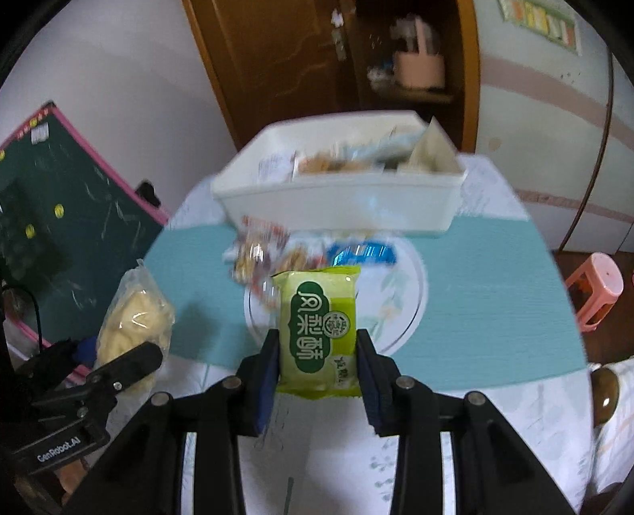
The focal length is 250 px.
Judging by depth only, is pixel (292, 108) nearer to the viewer than pixel (185, 366)? Yes or no? -> no
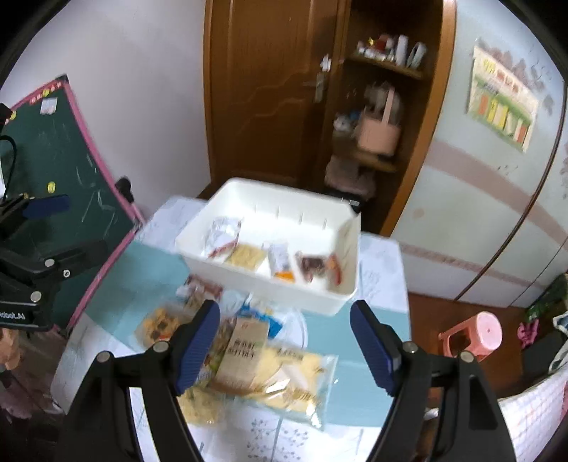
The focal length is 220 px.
Judging by depth only, is pixel (322, 68) nearer to the viewer than pixel (302, 151)? Yes or no? -> yes
